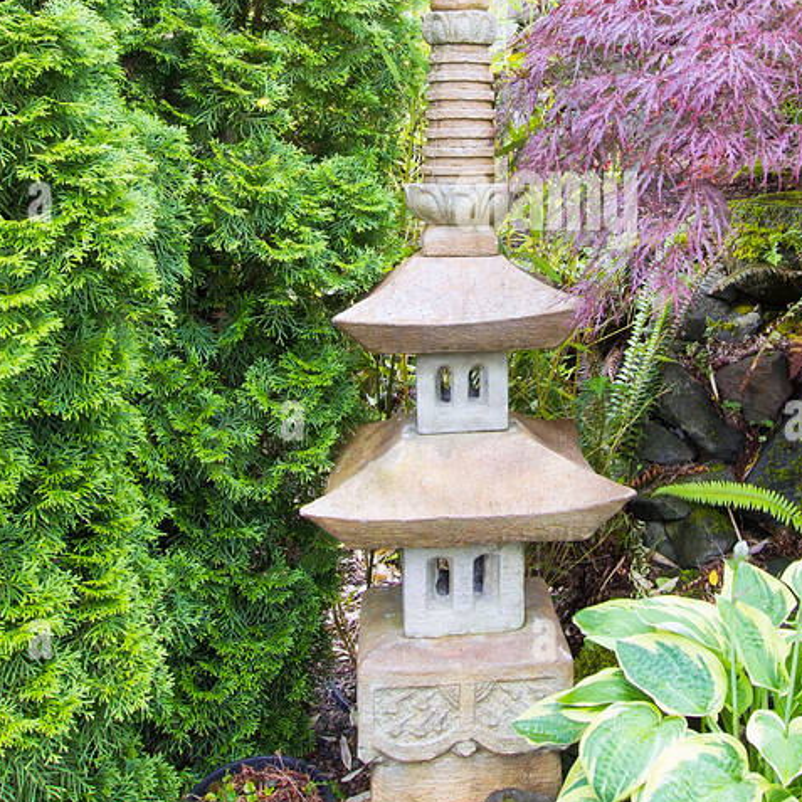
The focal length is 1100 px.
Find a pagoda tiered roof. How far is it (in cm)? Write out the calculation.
Pixel: (464, 488)
Edges: (305, 506), (627, 490)
Apparent size = √((627 - 305)² + (506 - 490)²) = 322 px
Physical size ≈ 41.0 cm
Distance = focal length · physical size / apparent size = 1100 · 41.0 / 322 = 140.1 cm
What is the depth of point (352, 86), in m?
1.77
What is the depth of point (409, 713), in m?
1.42
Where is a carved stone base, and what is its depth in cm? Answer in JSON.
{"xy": [444, 742], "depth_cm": 142.3}
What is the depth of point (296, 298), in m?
1.70
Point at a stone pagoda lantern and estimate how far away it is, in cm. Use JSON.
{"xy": [456, 496], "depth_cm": 138.2}
